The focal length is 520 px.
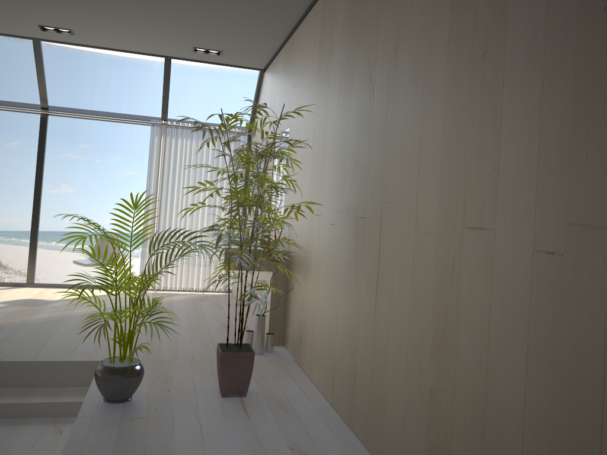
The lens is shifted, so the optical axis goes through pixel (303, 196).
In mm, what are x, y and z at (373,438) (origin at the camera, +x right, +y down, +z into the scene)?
(322, 1119, 2424)

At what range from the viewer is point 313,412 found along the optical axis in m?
2.89

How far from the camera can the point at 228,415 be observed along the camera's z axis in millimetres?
2766

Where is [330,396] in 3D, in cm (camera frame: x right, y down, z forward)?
(16, 117, 305)

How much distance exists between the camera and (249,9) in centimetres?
439

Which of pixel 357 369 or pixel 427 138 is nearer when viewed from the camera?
pixel 427 138

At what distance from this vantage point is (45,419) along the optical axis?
3.18 meters

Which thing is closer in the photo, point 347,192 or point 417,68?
point 417,68

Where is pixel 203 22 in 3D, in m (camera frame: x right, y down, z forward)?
(-0.91, -1.58, 4.76)

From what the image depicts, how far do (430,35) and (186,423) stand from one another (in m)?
2.17

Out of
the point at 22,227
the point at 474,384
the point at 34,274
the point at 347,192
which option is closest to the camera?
the point at 474,384

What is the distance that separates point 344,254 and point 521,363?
1.57m

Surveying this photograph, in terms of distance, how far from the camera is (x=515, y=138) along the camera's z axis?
5.19 feet

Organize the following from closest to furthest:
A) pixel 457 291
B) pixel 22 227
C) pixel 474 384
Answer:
1. pixel 474 384
2. pixel 457 291
3. pixel 22 227

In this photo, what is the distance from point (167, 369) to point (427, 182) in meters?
2.28

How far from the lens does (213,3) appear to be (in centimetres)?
430

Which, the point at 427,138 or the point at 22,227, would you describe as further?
the point at 22,227

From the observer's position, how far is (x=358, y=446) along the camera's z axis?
8.21ft

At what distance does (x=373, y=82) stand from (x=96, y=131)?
14.9m

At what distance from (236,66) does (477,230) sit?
4.88 m

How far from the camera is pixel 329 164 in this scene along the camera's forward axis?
340 centimetres

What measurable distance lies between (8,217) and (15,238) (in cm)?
64

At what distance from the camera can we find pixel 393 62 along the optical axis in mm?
2517
